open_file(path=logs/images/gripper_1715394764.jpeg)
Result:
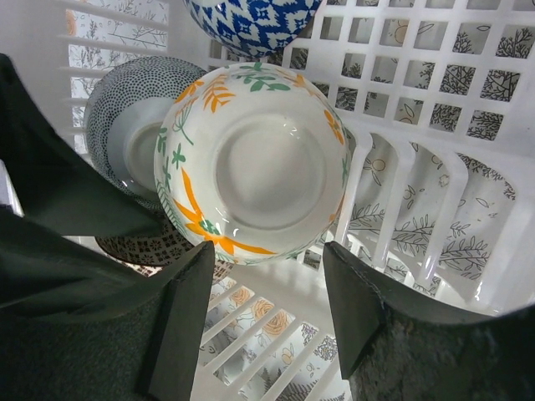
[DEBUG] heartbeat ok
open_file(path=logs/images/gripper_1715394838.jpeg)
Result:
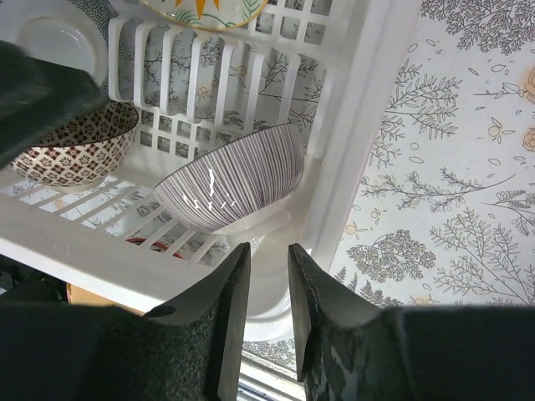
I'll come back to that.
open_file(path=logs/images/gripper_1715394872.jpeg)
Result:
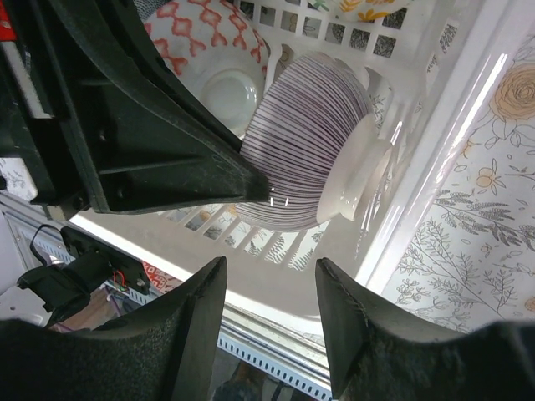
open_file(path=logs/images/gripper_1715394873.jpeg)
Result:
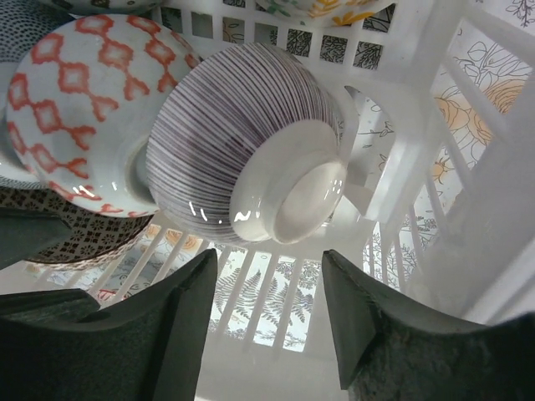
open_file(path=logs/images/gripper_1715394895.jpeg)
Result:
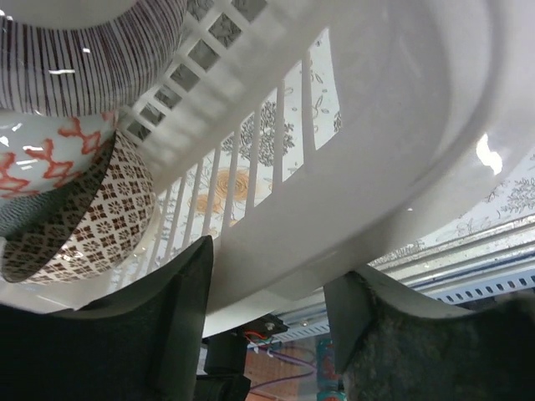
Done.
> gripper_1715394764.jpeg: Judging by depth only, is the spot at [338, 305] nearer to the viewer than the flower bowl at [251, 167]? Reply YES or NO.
YES
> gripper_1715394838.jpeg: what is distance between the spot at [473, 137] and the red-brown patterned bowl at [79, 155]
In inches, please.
12.1
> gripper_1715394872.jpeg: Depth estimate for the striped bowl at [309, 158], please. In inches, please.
6.2
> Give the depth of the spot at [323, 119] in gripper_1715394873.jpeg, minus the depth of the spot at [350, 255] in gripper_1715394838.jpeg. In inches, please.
-6.5
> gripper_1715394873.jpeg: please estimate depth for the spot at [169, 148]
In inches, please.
5.7
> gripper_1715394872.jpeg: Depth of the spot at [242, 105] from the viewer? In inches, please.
9.4
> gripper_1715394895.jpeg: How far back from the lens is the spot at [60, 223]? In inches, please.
7.0
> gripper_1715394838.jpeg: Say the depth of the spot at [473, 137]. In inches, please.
9.8
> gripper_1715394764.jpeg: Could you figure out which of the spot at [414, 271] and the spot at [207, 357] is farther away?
spot at [207, 357]
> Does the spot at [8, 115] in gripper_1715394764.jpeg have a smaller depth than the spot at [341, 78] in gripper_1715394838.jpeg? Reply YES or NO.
YES
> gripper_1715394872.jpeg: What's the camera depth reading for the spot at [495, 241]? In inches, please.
11.4
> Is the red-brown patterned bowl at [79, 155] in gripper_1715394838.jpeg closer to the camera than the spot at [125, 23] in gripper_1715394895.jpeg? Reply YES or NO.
NO
